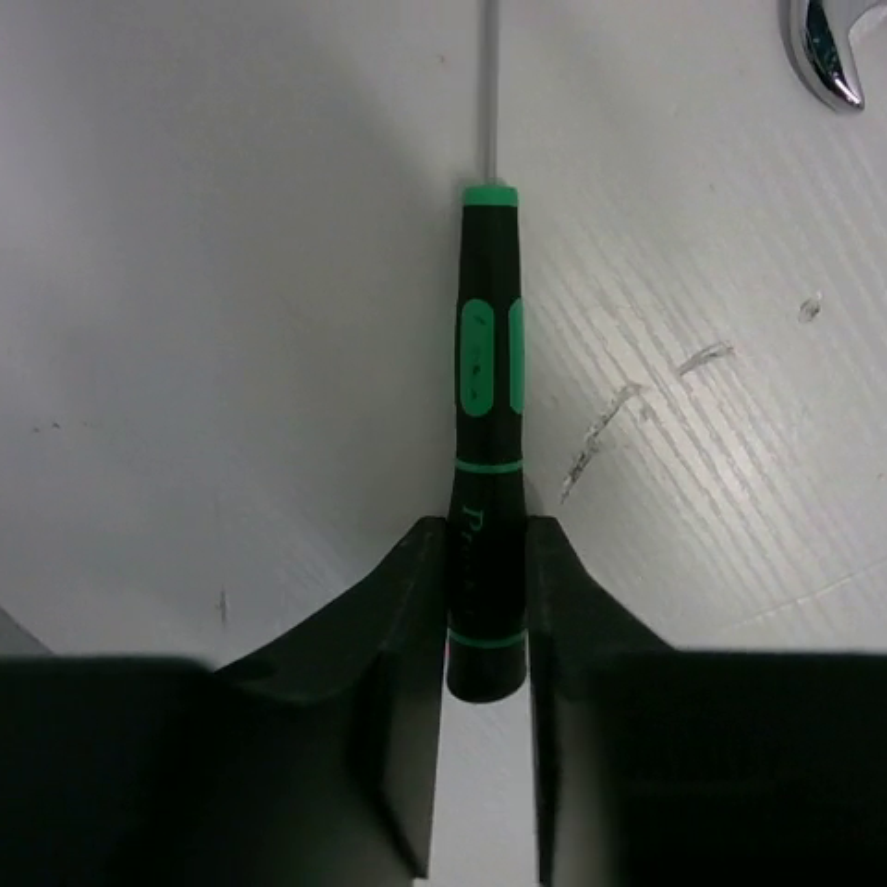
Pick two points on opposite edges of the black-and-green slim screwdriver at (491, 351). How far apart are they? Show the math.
True size ≈ 1.3 cm
Edges: (455, 351), (523, 351)
Size in the image = 523 - 455 = 68 px
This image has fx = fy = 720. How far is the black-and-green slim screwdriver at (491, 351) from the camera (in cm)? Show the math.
Distance from the camera = focal length × true size / size in the image = 720 × 1.3 / 68 = 13.8 cm
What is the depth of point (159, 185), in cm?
12.4
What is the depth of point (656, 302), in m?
0.14
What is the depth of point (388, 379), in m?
0.14
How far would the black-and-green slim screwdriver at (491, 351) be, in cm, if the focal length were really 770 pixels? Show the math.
Distance from the camera = focal length × true size / size in the image = 770 × 1.3 / 68 = 14.7 cm
